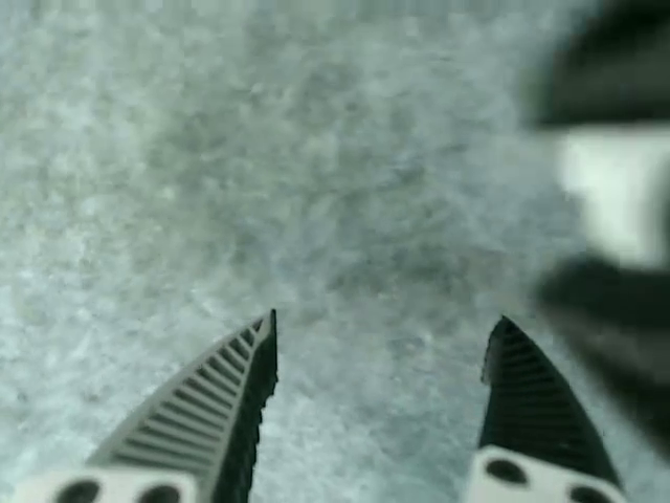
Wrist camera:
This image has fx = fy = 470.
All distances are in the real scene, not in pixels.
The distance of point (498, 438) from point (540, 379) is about 2.2 centimetres.
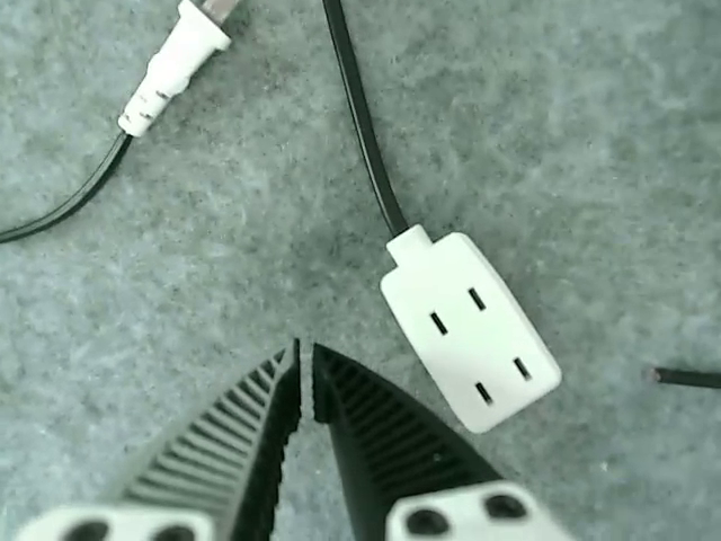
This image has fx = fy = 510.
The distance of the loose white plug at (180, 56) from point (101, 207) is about 4.0 centimetres.
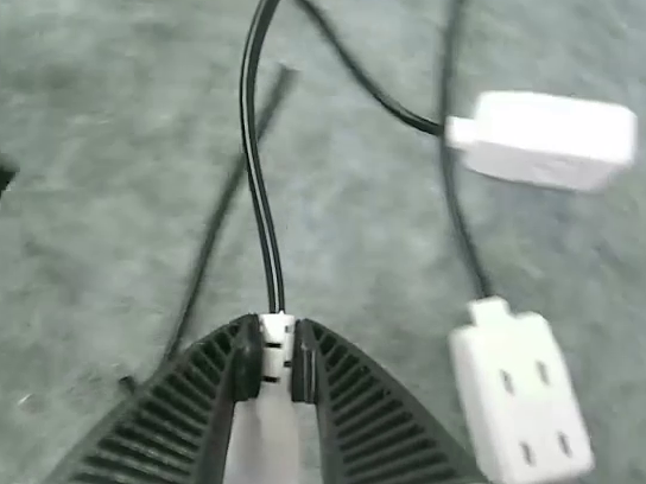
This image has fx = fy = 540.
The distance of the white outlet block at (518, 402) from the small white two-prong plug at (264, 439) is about 8.5 centimetres.
